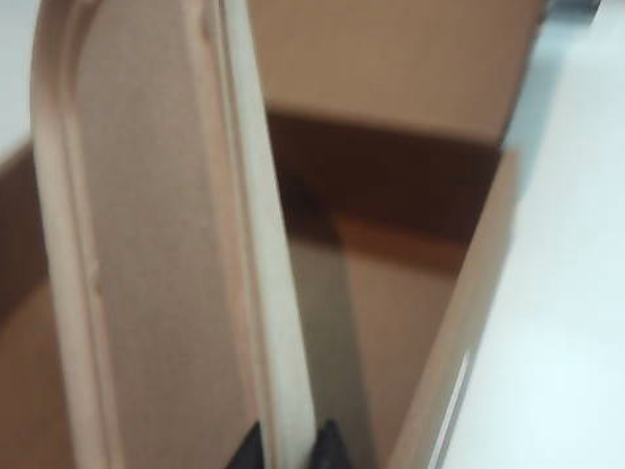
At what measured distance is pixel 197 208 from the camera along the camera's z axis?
141mm

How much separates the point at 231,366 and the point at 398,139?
132 mm

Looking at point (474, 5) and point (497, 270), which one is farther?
point (474, 5)

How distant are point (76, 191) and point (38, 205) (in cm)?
9.3

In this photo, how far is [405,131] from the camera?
0.23 metres

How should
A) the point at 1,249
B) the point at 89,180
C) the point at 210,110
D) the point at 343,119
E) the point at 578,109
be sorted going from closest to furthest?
the point at 210,110 < the point at 89,180 < the point at 343,119 < the point at 1,249 < the point at 578,109

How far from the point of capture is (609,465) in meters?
0.19

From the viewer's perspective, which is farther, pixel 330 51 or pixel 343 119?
pixel 330 51

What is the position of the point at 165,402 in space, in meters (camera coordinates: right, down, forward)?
(-0.036, 0.041, 0.151)

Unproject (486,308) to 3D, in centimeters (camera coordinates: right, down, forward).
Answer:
(7.0, 3.0, 23.5)

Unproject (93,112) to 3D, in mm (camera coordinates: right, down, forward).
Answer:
(-67, -38, 188)

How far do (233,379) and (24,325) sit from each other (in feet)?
0.61

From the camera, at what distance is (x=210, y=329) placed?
136 millimetres

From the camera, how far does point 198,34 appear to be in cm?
14.3

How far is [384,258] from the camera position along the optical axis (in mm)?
264

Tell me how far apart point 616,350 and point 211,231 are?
0.538ft

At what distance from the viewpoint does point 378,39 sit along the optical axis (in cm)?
27.7

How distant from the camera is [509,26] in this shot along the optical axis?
26.2cm

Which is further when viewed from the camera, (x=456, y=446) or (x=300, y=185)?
(x=300, y=185)

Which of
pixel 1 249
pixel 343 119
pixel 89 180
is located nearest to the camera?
pixel 89 180

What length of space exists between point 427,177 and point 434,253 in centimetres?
3.9

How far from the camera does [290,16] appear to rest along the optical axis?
0.31 metres

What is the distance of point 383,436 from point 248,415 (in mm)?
100
